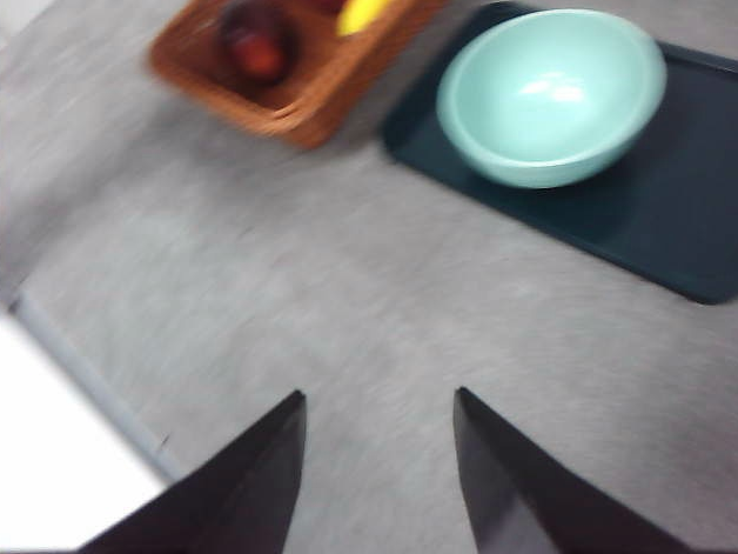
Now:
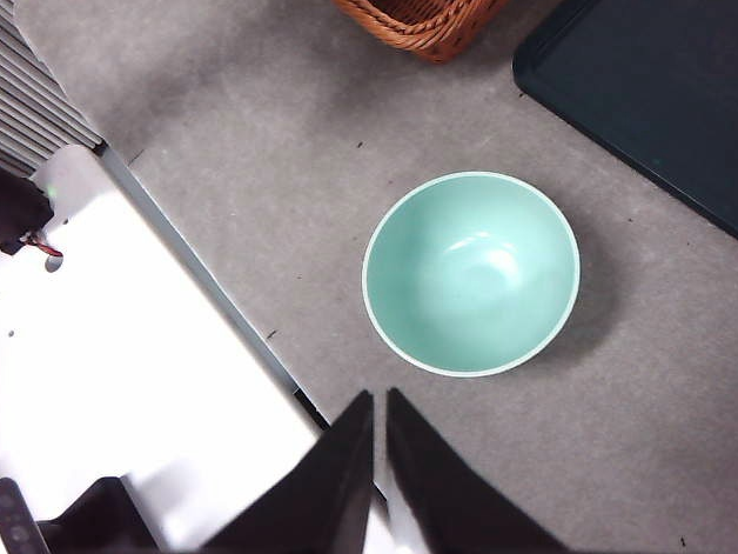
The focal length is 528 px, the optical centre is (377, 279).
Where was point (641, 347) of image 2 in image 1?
[537, 383]
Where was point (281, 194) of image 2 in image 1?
[171, 291]
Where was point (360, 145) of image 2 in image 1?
[246, 231]
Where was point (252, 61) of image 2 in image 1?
[138, 170]
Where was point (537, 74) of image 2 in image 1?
[402, 143]
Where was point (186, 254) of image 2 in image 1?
[75, 369]
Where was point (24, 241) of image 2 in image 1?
out of view
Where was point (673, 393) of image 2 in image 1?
[576, 424]
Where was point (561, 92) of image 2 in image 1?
[425, 155]
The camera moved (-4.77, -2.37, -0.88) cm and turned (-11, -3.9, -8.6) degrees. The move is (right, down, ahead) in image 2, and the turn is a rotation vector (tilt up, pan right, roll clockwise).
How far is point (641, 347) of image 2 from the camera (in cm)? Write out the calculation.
In image 1: (537, 383)
Lens distortion: small
Without the rotation = (537, 383) rotated by (11, 3.9, 8.6) degrees = (563, 307)
Shift in x = 563 − 641 = -78 px
Pixels from centre = 563 − 377 = 186 px
Depth = (focal length × move right − pixels from centre × move ahead) / shift = (528 × (-4.77) − 186 × (-0.88)) / (-78) = (-2518.56 − (-163.68)) / (-78) = -2354.88 / (-78) = 30.2 cm
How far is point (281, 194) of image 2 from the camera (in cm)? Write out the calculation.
In image 1: (171, 291)
Lens distortion: small
Without the rotation = (171, 291) rotated by (11, 3.9, 8.6) degrees = (216, 162)
Shift in x = 216 − 281 = -65 px
Pixels from centre = 216 − 377 = -161 px
Depth = (focal length × move right − pixels from centre × move ahead) / shift = (528 × (-4.77) − (-161) × (-0.88)) / (-65) = (-2518.56 − 141.68) / (-65) = -2660.24 / (-65) = 40.9 cm
